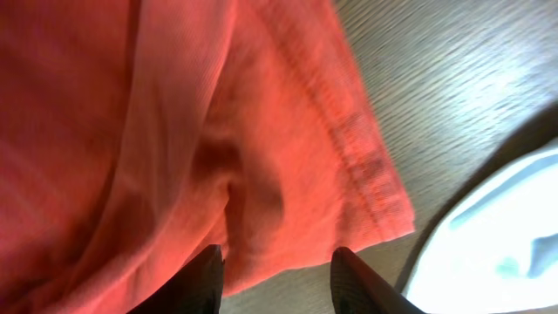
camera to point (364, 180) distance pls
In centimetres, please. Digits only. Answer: 14.2
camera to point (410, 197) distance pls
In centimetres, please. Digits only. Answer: 14.8
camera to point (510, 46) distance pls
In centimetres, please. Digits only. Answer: 11.2
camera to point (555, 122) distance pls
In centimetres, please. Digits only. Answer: 12.7
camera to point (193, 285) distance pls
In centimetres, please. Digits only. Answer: 6.6
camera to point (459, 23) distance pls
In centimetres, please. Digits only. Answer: 10.8
